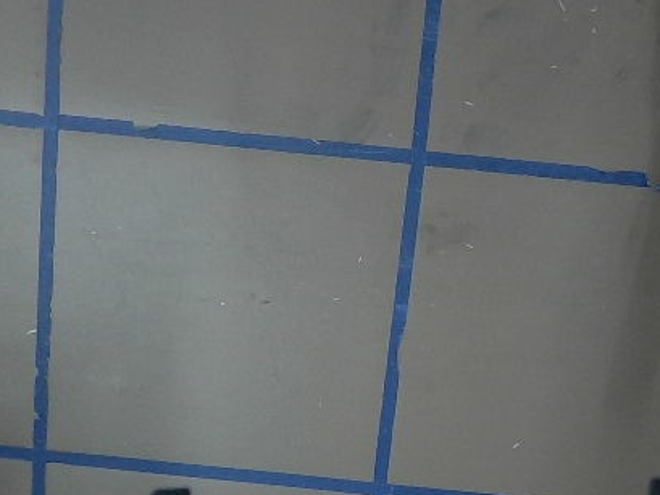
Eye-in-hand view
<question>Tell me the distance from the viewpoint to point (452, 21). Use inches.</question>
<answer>18.6</answer>
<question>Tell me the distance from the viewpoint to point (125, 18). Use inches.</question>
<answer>19.0</answer>
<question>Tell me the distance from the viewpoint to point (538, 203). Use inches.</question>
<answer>19.3</answer>
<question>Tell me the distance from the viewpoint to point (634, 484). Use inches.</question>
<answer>20.7</answer>
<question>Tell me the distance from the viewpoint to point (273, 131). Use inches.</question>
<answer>19.3</answer>
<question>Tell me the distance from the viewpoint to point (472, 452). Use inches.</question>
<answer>20.8</answer>
